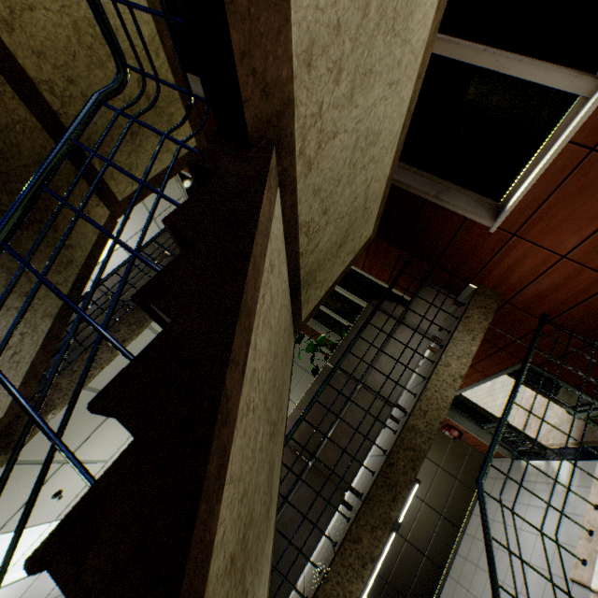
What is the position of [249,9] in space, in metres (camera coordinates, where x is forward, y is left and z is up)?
(0.97, 0.16, 0.94)

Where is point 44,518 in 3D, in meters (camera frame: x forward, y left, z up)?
(4.34, 3.70, -3.18)

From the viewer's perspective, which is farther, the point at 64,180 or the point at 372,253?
the point at 372,253

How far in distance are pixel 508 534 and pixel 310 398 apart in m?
6.09

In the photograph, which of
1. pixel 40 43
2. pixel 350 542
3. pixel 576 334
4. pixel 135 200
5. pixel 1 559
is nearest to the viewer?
pixel 135 200

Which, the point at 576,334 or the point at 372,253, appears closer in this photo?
the point at 576,334

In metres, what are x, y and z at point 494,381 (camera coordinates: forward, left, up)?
(12.73, -8.34, -3.52)

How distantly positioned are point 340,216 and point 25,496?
5.16 metres

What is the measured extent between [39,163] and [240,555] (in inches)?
170

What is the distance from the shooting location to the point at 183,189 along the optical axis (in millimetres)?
7605

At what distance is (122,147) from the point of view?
4270 millimetres

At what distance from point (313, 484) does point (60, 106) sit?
5.16 meters

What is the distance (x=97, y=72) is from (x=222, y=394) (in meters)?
4.62

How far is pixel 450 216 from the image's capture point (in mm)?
3498

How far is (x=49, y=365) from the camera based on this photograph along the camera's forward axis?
3934 millimetres

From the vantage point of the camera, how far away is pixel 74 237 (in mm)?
3934

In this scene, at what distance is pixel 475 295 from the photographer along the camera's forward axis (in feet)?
12.7

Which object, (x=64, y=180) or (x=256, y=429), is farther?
(x=64, y=180)

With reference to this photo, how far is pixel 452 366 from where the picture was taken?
3.46m

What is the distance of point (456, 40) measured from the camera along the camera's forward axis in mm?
2443

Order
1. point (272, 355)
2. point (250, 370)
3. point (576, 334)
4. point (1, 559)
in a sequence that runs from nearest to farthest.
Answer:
point (250, 370) < point (272, 355) < point (576, 334) < point (1, 559)

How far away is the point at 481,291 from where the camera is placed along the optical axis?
3914 millimetres

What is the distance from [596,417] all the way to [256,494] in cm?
614
